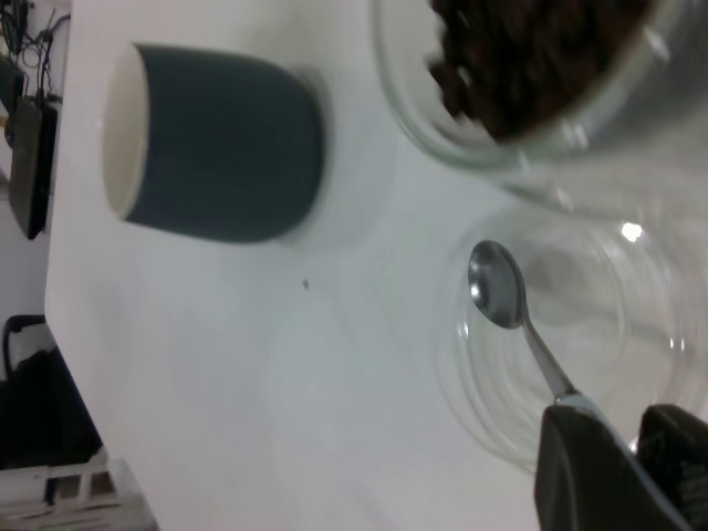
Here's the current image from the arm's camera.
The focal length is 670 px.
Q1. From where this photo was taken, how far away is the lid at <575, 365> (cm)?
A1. 20.9 cm

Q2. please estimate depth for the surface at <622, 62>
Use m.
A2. 0.110 m

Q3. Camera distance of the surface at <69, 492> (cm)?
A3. 179.9 cm

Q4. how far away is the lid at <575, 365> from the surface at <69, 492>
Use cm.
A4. 186.9 cm

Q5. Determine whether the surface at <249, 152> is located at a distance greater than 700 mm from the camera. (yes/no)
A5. no

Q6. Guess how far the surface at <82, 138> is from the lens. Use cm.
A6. 78.0 cm

